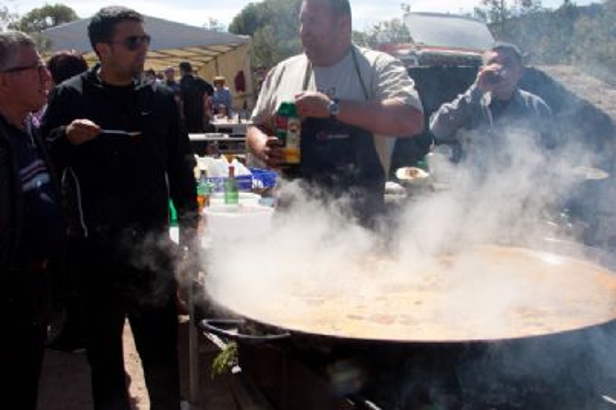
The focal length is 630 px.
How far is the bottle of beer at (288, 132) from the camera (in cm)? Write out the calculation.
Opposite edges: (288, 100), (288, 165)
Real size ≈ 30.4 cm
Size in pixels = 165 − 100 = 65 px
Distance = focal length × real size ÷ size in pixels = 630 × 30.4 ÷ 65 = 294.6 cm
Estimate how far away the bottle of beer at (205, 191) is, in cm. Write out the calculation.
Opposite edges: (201, 169), (201, 212)
Real size ≈ 33.6 cm
Size in pixels = 212 − 169 = 43 px
Distance = focal length × real size ÷ size in pixels = 630 × 33.6 ÷ 43 = 492.3 cm
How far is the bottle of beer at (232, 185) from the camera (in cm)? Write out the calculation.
Opposite edges: (231, 165), (231, 204)
Real size ≈ 28.7 cm
Size in pixels = 204 − 165 = 39 px
Distance = focal length × real size ÷ size in pixels = 630 × 28.7 ÷ 39 = 463.6 cm
